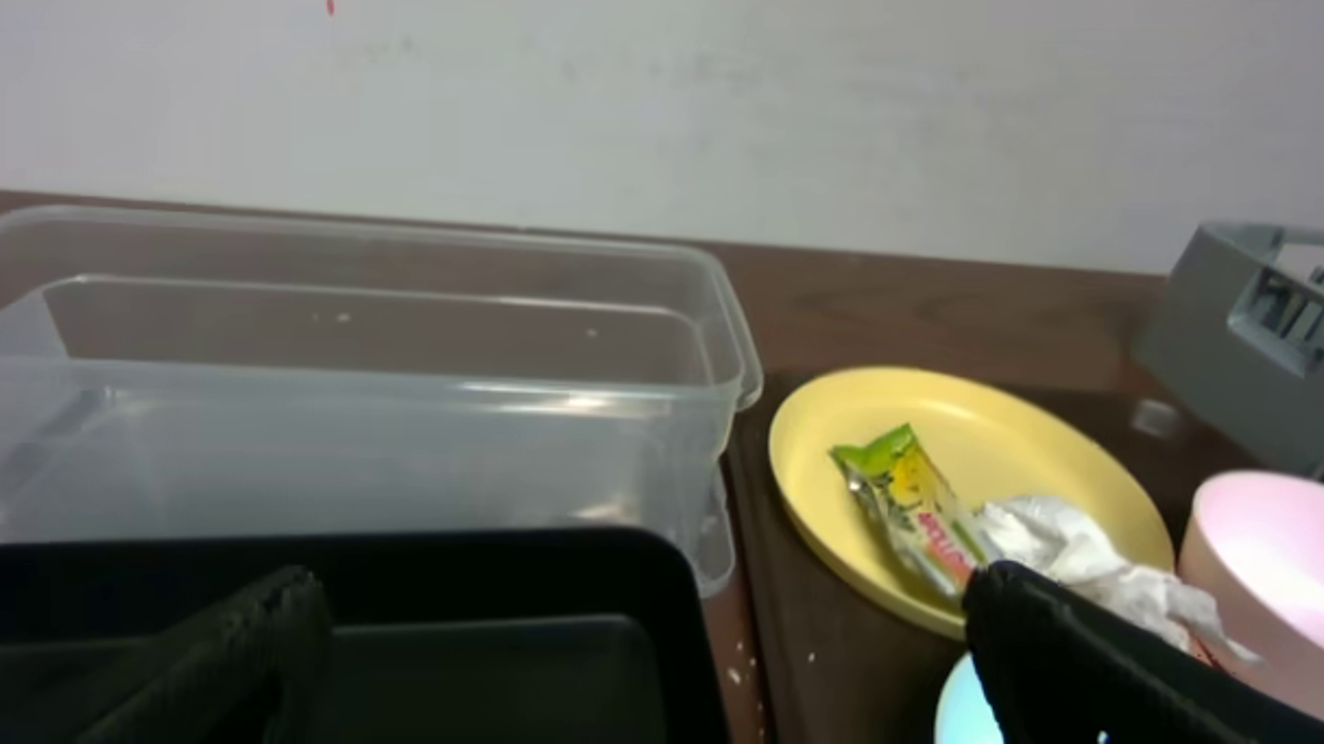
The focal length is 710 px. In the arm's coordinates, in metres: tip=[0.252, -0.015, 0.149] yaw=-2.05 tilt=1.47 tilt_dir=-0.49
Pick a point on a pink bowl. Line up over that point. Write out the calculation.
Pink bowl: pixel (1261, 529)
Going straight down, the gripper lands: below the picture
Error right in the picture ≈ 0.301 m
Error up in the picture ≈ 0.170 m
Picture right, in the arm's axes = (cos(yaw), sin(yaw)) = (cos(-2.05), sin(-2.05)) = (-0.461, -0.887)
Picture up, in the arm's axes = (-sin(yaw), cos(yaw)) = (0.887, -0.461)
Move = error right * picture right + error up * picture up = 0.301 * (-0.461, -0.887) + 0.170 * (0.887, -0.461) = (0.012, -0.345) m
New position = tip + move = (0.252, -0.015) + (0.012, -0.345) = (0.264, -0.360) m
Length of the move = sqrt(0.012^2 + (-0.345)^2) = 0.345 m
Lined up already (within 0.02 m)? 0.345 >= 0.02, so no
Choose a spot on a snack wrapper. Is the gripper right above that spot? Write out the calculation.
Snack wrapper: pixel (897, 485)
Going straight down, the gripper lands: below the picture
Error right in the picture ≈ 0.136 m
Error up in the picture ≈ 0.189 m
Picture right, in the arm's axes = (cos(yaw), sin(yaw)) = (cos(-2.05), sin(-2.05)) = (-0.461, -0.887)
Picture up, in the arm's axes = (-sin(yaw), cos(yaw)) = (0.887, -0.461)
Move = error right * picture right + error up * picture up = 0.136 * (-0.461, -0.887) + 0.189 * (0.887, -0.461) = (0.105, -0.208) m
New position = tip + move = (0.252, -0.015) + (0.105, -0.208) = (0.357, -0.223) m
Length of the move = sqrt(0.105^2 + (-0.208)^2) = 0.233 m
Lined up (within 0.02 m)? 0.233 >= 0.02, so no
